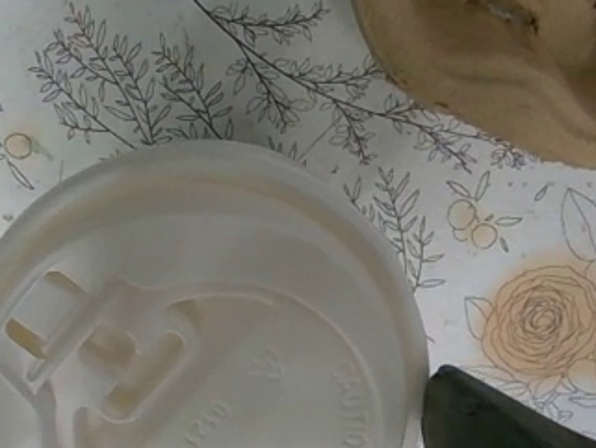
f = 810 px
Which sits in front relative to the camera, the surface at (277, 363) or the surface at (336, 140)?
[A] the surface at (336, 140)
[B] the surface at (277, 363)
[B]
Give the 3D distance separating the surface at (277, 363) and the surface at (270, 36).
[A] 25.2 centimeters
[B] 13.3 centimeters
[B]
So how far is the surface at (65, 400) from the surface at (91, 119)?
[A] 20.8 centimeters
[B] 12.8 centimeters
[B]
